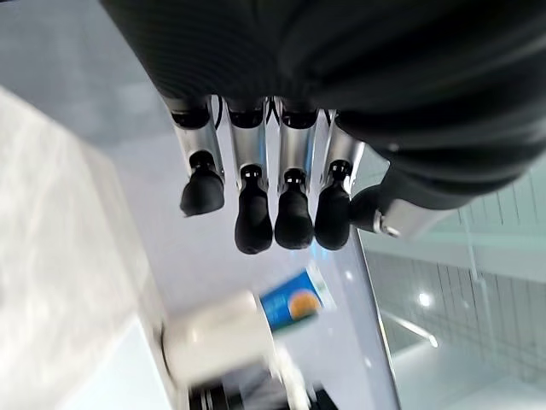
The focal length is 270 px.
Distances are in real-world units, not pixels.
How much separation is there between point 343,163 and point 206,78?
7.4 cm

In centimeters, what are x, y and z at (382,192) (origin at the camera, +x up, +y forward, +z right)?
(1.1, 10.3, 4.0)

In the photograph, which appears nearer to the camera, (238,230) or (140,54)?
(140,54)

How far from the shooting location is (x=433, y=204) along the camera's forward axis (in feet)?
0.290

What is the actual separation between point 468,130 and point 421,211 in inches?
1.54

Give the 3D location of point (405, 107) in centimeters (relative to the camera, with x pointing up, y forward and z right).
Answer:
(2.6, 6.1, 2.9)

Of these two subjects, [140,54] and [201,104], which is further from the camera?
[201,104]

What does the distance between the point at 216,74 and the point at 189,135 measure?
0.162 feet

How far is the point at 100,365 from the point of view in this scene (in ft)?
0.504

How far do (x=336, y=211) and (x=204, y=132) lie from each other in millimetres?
71

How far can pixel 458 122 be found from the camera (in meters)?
0.058

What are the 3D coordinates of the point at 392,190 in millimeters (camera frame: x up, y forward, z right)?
(11, 96, 41)

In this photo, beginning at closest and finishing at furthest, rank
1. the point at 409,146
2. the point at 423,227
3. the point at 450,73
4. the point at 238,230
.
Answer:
the point at 450,73 → the point at 409,146 → the point at 423,227 → the point at 238,230

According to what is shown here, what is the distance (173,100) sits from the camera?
0.099 meters

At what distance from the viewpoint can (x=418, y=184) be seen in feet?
0.277

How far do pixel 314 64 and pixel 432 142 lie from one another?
34 mm

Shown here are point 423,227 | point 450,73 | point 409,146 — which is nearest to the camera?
point 450,73

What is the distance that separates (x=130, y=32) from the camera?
69 millimetres

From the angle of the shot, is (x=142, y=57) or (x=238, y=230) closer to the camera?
(x=142, y=57)

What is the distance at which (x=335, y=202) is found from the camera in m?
0.127

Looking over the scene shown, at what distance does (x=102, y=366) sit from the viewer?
15.7 centimetres

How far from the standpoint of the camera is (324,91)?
0.222ft

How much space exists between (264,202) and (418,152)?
7.9 centimetres
